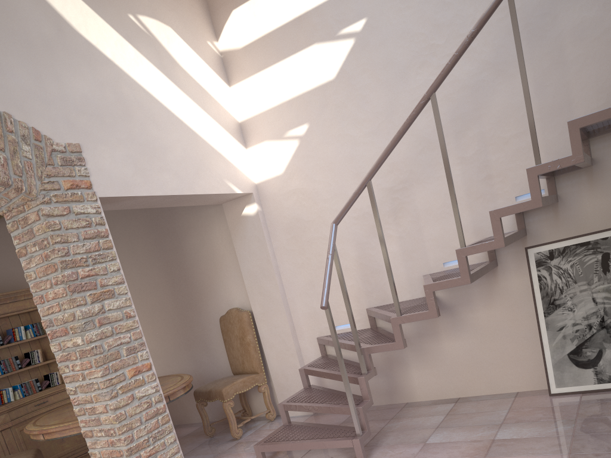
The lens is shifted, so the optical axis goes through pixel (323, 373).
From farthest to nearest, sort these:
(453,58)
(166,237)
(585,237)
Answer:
(166,237) > (585,237) > (453,58)

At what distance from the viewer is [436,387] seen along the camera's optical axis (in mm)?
4905

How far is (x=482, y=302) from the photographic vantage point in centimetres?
448

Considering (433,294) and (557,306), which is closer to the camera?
(433,294)

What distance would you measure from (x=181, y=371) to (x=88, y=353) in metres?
2.93

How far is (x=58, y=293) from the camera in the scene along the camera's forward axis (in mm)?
3388

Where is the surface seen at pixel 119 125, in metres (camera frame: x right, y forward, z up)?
(-1.44, 3.82, 1.75)

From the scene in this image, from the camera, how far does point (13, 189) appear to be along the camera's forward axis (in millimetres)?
3126

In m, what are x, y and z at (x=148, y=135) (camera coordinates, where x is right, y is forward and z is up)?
(-1.31, 4.05, 1.78)

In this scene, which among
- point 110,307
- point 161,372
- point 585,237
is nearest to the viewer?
point 110,307

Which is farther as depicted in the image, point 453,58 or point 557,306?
point 557,306

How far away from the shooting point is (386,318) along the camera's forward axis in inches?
164

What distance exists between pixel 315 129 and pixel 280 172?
51cm

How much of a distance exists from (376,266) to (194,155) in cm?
179

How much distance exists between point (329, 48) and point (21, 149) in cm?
261

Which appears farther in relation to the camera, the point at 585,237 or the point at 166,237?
the point at 166,237

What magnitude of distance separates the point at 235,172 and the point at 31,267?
2133mm

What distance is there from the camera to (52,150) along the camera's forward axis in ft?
10.9

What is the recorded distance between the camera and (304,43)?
4.54 metres

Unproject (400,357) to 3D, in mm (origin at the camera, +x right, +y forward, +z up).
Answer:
(703, 4984, 147)

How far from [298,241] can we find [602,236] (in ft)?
8.45

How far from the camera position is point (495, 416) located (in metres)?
4.14

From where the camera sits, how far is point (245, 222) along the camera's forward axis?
5225 millimetres
